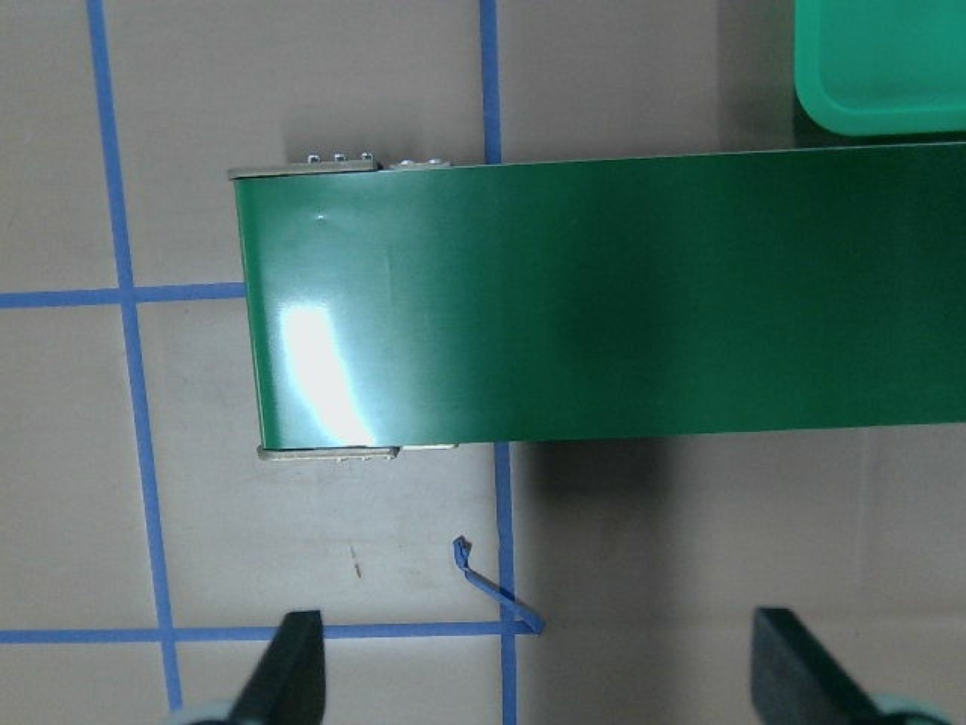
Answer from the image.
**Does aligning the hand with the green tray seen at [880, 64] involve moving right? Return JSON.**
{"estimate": true}

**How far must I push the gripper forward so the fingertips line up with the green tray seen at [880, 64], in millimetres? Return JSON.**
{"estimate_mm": 282}

